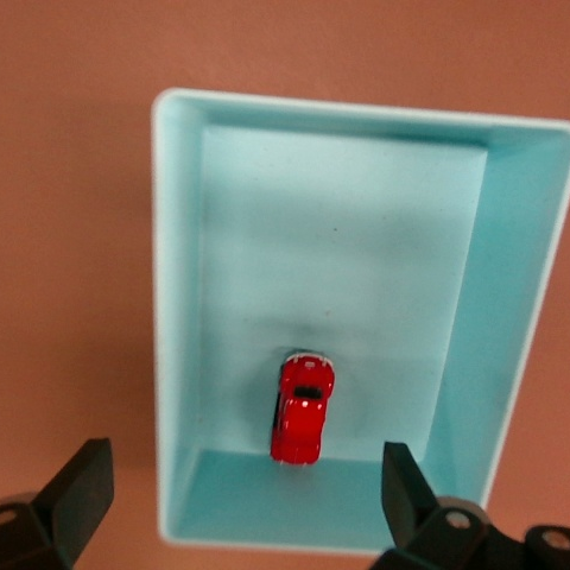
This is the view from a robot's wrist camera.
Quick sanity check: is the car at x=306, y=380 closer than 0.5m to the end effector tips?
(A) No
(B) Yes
(B) Yes

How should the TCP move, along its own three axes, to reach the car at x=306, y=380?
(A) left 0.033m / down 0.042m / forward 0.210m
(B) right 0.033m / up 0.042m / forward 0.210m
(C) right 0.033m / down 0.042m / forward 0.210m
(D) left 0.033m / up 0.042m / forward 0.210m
(C) right 0.033m / down 0.042m / forward 0.210m

